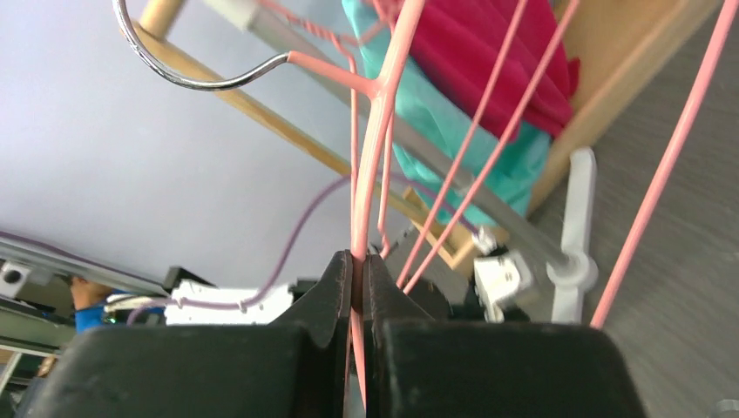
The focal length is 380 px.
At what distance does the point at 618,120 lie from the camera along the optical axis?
56.2 centimetres

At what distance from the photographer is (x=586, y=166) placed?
54.8 cm

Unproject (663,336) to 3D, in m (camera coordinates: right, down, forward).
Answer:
(0.332, 0.137, 0.414)

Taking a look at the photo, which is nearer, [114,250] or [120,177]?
[120,177]

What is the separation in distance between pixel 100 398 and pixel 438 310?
315 mm

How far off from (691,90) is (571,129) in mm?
149

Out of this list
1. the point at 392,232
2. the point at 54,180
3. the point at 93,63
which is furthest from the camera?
the point at 392,232

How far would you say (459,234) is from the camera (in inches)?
26.67

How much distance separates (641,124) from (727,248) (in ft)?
0.687

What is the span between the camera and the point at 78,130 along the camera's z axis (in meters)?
0.590

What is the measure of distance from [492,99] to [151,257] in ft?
2.231

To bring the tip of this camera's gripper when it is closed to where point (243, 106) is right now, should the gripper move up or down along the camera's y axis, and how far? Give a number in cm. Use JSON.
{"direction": "up", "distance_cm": 15.4}

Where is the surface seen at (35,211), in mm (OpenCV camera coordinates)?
(-556, -4, 629)

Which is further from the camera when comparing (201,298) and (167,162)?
(167,162)

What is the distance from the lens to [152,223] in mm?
705

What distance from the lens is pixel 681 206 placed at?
1.492 ft

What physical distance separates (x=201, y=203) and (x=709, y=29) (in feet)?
2.782

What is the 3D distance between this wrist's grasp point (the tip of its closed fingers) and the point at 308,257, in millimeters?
724

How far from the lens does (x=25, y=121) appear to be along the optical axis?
1.844 ft

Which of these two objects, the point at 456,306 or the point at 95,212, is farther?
the point at 95,212

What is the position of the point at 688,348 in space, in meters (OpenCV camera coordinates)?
(0.343, 0.143, 0.395)

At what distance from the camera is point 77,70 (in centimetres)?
55.0

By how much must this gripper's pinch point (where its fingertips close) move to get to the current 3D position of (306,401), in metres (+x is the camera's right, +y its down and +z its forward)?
(-0.003, 0.002, -0.110)

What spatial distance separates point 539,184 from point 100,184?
724mm

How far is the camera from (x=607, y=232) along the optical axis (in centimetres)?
50.6

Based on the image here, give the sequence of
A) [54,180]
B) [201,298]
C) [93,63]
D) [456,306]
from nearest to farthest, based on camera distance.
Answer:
[456,306]
[201,298]
[93,63]
[54,180]

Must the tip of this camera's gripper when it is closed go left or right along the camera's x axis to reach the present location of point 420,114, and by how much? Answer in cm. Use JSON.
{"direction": "right", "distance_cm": 5.4}
